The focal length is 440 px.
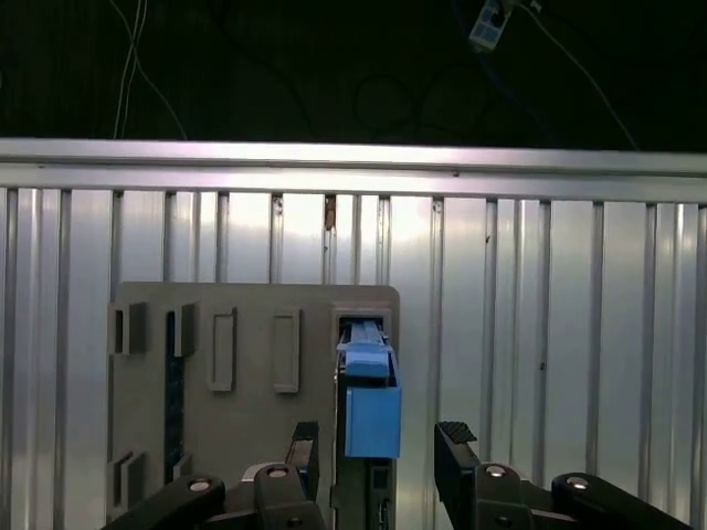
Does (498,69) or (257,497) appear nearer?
(257,497)

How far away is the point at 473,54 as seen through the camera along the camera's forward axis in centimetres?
115.0

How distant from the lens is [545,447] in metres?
0.326

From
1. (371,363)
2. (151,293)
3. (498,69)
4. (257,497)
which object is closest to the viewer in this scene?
(257,497)

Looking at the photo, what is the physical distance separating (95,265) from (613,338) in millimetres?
393

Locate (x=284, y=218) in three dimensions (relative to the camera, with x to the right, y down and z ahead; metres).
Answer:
(-0.049, -0.039, 0.327)

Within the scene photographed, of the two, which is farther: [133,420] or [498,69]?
[498,69]

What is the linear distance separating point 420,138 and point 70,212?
96.3 cm

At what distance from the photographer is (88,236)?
0.327m

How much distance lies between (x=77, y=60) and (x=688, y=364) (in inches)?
57.16

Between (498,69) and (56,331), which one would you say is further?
(498,69)

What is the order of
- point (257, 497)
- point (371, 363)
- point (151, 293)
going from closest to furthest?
point (257, 497) → point (371, 363) → point (151, 293)

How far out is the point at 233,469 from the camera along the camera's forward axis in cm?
31.8

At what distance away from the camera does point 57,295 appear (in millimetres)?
327

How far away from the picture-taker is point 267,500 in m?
0.097

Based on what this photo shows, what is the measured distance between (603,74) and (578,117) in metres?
0.134

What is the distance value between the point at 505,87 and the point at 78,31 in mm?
1155

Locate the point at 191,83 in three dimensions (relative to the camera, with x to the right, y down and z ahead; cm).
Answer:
(-42.5, -49.9, 116.2)

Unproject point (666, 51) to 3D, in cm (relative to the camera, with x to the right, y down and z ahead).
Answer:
(83.8, -58.0, 115.0)

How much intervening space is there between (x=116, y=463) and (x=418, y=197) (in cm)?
28.5

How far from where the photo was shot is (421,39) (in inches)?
45.27

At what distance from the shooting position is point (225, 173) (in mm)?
328

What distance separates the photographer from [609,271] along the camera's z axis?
0.326m
